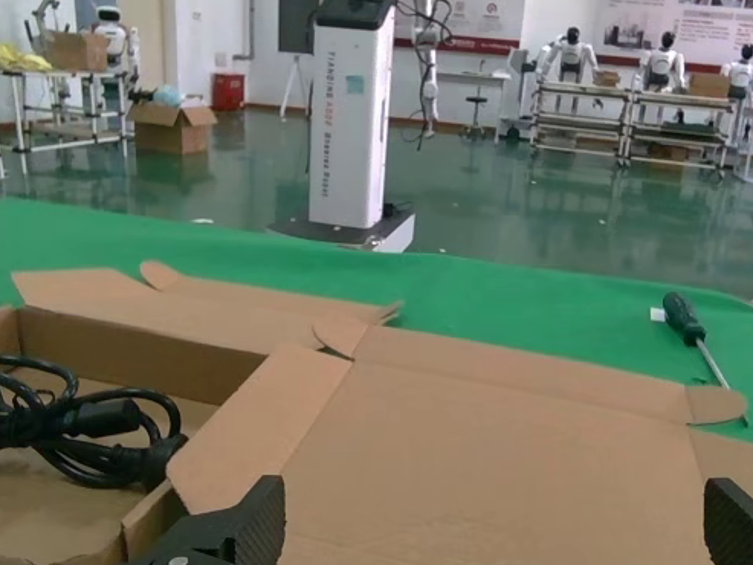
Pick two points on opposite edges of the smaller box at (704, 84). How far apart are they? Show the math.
Actual size ≈ 38.9 cm
Edge pixels: (689, 83), (729, 87)
Size in the image = √((729 − 689)² + (87 − 83)²) = 40 px
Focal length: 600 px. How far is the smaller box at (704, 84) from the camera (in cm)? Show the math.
Depth = focal length × actual size ÷ size in the image = 600 × 38.9 ÷ 40 = 583.5 cm
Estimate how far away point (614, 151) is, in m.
6.35
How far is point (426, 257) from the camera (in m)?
0.82
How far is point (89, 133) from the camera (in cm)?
486.0
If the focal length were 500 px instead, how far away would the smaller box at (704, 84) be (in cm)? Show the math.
Depth = focal length × actual size ÷ size in the image = 500 × 38.9 ÷ 40 = 486.2 cm
